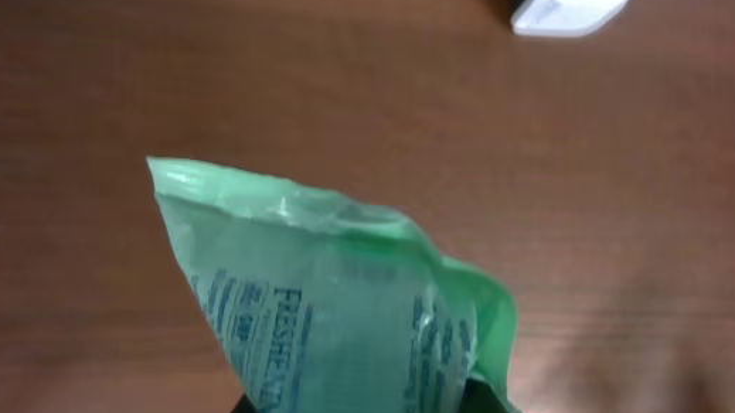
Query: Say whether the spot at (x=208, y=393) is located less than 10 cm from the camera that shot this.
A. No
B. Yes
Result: A. No
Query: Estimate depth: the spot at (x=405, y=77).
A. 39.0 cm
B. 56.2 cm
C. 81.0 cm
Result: A. 39.0 cm
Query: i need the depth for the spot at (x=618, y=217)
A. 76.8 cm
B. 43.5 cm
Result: B. 43.5 cm
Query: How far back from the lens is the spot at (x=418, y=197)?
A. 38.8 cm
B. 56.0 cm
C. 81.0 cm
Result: A. 38.8 cm
